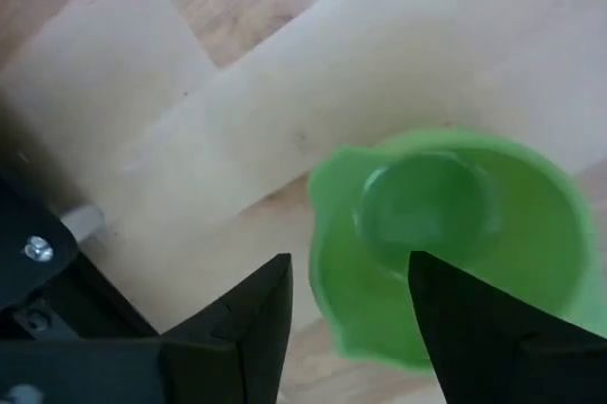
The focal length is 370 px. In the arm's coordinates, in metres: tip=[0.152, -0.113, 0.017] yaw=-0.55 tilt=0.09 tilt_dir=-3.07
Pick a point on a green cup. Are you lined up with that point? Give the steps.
Green cup: at (460, 252)
Where the gripper would land: (349, 255)
Error right in the picture ≈ 0.038 m
Error up in the picture ≈ -0.003 m
Picture right, in the arm's axes = (cos(yaw), sin(yaw)) = (cos(-0.55), sin(-0.55)) = (0.853, -0.523)
Picture up, in the arm's axes = (-sin(yaw), cos(yaw)) = (0.523, 0.853)
Move = error right × picture right + error up × picture up = 0.038 × (0.853, -0.523) + (-0.003) × (0.523, 0.853) = (0.031, -0.022) m
Target = tip + move = (0.152, -0.113) + (0.031, -0.022) = (0.183, -0.135) m
Distance to move = √(0.031² + (-0.022)²) = 0.038 m
Lined up (within 0.02 m)? 0.038 ≥ 0.02, so no
